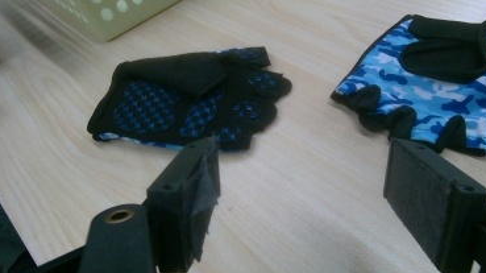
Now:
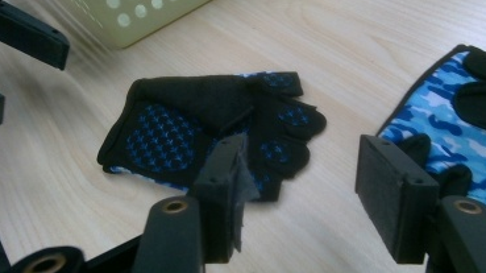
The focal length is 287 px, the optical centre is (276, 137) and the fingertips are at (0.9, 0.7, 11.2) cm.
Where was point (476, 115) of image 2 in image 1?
[419, 67]
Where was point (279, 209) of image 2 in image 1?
[251, 156]
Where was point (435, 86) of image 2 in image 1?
[385, 47]
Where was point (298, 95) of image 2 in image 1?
[266, 65]
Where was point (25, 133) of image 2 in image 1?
[20, 117]
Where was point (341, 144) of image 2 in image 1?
[305, 102]
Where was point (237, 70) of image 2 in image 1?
[212, 49]
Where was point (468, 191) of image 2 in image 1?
[413, 127]
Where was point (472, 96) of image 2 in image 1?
[416, 53]
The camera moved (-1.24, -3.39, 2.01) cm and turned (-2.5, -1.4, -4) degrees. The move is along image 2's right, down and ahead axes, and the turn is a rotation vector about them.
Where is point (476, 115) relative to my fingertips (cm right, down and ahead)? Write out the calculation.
Match in image 1: (419, 67)
Lens distortion: small
Without the rotation = (419, 67) rotated by (2.5, 1.4, 4) degrees = (435, 63)
Disparity in y = 63 - 115 = -52 px
Pixels from centre = 63 - 137 = -74 px
Depth = (focal length * move down - pixels from centre * move ahead) / disparity = (287 * (-3.39) - (-74) * 2.01) / (-52) = (-972.93 - (-148.74)) / (-52) = -824.19 / (-52) = 15.8 cm
Right of the camera = (x - centre x) * depth / focal length = (476 - 276) * 15.8 / 287 = 11.0 cm
Down from the camera = (y - centre y) * depth / focal length = (115 - 137) * 15.8 / 287 = -1.2 cm
Offset = (right, down, depth) - fingertips = (11.0, -1.2, 15.8) - (0.9, 0.7, 11.2) = (10.1, -1.9, 4.6) cm
Would closing now pinch that exact spot? no
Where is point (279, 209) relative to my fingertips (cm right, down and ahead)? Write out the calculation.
Match in image 1: (251, 156)
Lens distortion: small
Without the rotation = (251, 156) rotated by (2.5, 1.4, 4) degrees = (257, 142)
Disparity in y = 142 - 209 = -67 px
Pixels from centre = 142 - 137 = 5 px
Depth = (focal length * move down - pixels from centre * move ahead) / disparity = (287 * (-3.39) - 5 * 2.01) / (-67) = (-972.93 - 10.05) / (-67) = -982.98 / (-67) = 14.7 cm
Right of the camera = (x - centre x) * depth / focal length = (279 - 276) * 14.7 / 287 = 0.2 cm
Down from the camera = (y - centre y) * depth / focal length = (209 - 137) * 14.7 / 287 = 3.7 cm
Offset = (right, down, depth) - fingertips = (0.2, 3.7, 14.7) - (0.9, 0.7, 11.2) = (-0.7, 3.0, 3.5) cm
Would closing now pinch that exact spot? no
